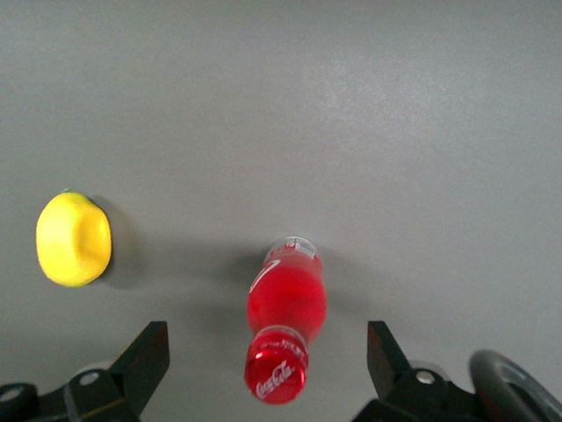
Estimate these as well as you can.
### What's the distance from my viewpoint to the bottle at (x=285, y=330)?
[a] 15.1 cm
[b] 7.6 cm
[a]

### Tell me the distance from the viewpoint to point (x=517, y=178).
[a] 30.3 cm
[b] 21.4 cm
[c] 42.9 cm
[a]

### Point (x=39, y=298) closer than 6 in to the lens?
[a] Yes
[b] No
[b]

